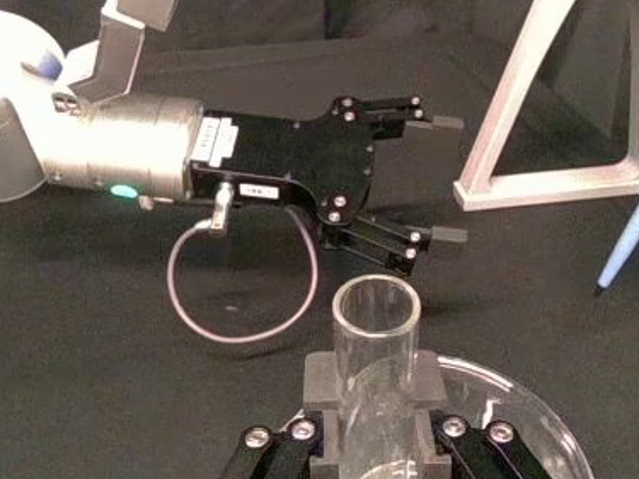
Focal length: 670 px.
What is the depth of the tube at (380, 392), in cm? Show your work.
Physical size ≈ 1.6 cm
Edge pixels: (338, 392), (413, 392)
Apparent size = 413 - 338 = 75 px
Depth = focal length · physical size / apparent size = 670 · 1.6 / 75 = 14.3 cm
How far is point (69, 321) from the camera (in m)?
0.415
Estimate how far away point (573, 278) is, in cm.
45.5
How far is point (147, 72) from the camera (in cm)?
73.5
